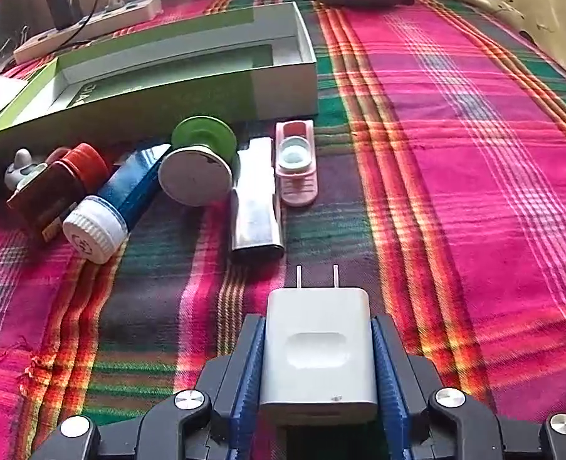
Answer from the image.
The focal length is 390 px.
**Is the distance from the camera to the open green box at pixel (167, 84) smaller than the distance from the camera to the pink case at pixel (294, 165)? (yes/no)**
no

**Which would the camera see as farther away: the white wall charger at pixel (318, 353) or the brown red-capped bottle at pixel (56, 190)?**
the brown red-capped bottle

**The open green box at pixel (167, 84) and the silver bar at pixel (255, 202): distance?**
9.9 cm

